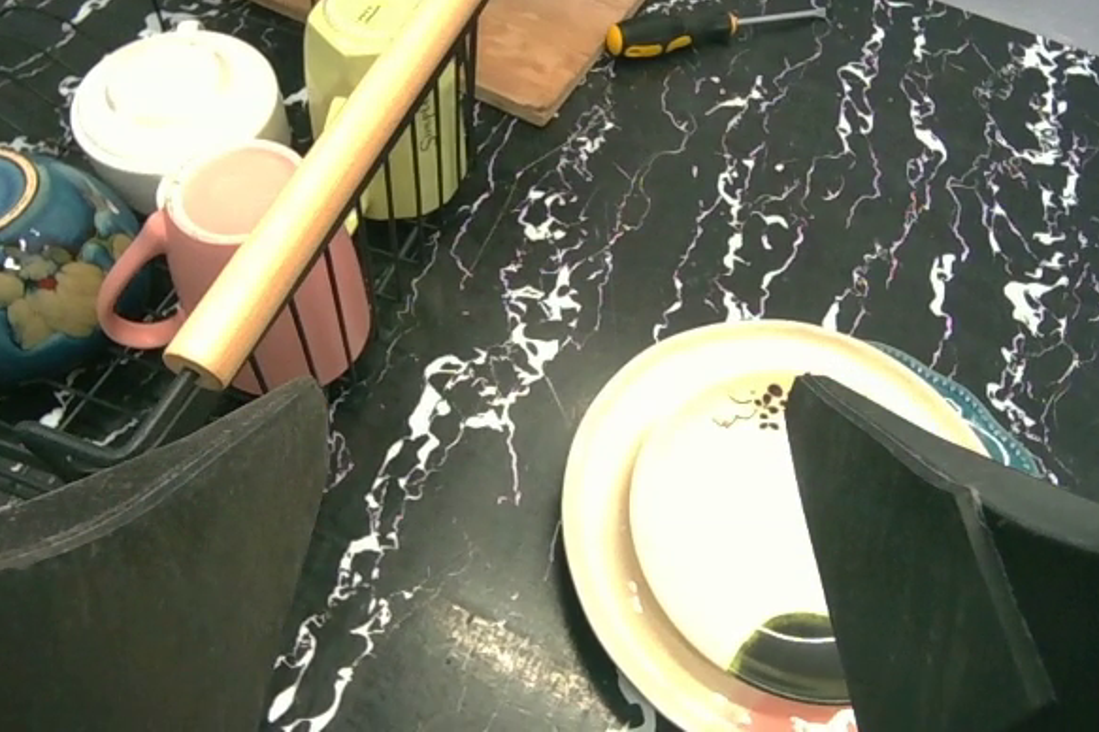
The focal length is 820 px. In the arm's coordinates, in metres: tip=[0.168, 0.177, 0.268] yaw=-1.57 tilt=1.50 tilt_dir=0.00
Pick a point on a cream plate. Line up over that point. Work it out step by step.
Cream plate: at (732, 525)
Spot straight below the gripper: (517, 675)
Error right in the image ≈ 0.095 m
Error up in the image ≈ 0.058 m
Image right, in the arm's axes = (cos(yaw), sin(yaw)) = (cos(-1.57), sin(-1.57)) = (0.001, -1.000)
Image up, in the arm's axes = (-sin(yaw), cos(yaw)) = (1.000, 0.001)
Move = error right × image right + error up × image up = 0.095 × (0.001, -1.000) + 0.058 × (1.000, 0.001) = (0.058, -0.095) m
Goal = tip + move = (0.168, 0.177) + (0.058, -0.095) = (0.226, 0.082) m
Length of the move = √(0.058² + (-0.095)²) = 0.111 m
Lined up to begin with (within 0.02 m)? 0.111 ≥ 0.02, so no
